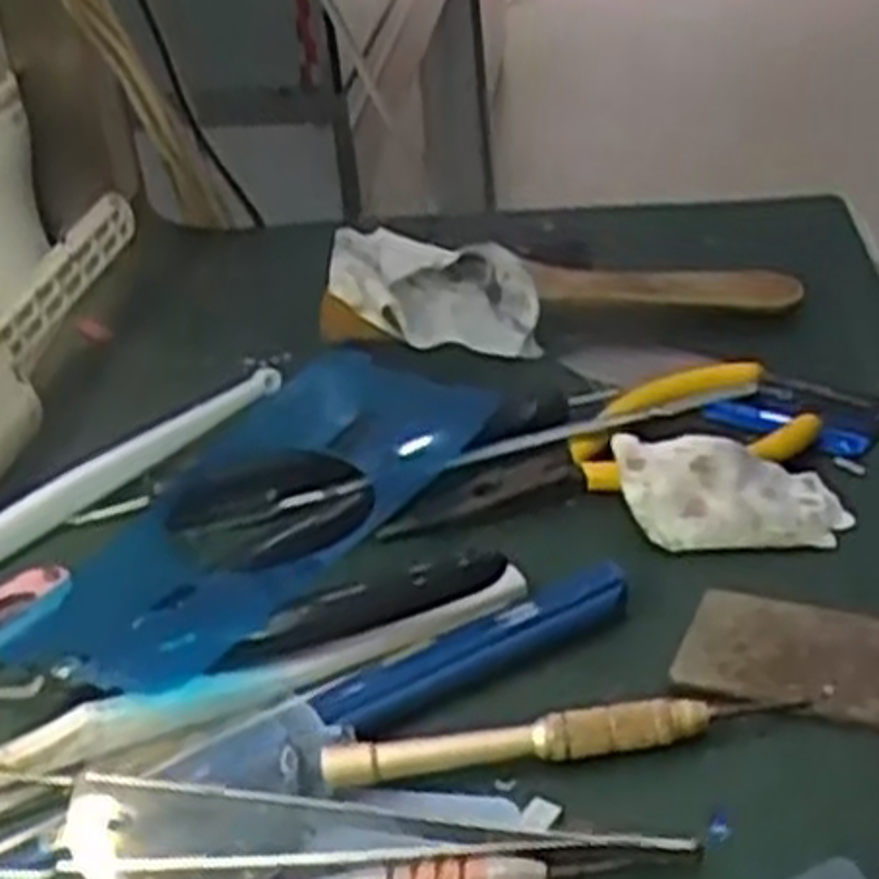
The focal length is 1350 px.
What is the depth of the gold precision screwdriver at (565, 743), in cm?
29.9
